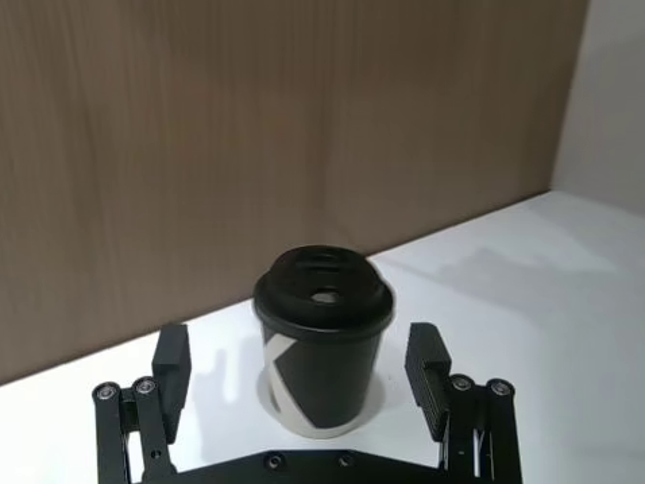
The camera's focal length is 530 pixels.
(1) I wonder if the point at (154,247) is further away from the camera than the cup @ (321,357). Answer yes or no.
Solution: Yes
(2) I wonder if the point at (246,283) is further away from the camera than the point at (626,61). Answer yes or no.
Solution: No
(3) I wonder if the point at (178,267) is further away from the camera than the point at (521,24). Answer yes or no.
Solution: No
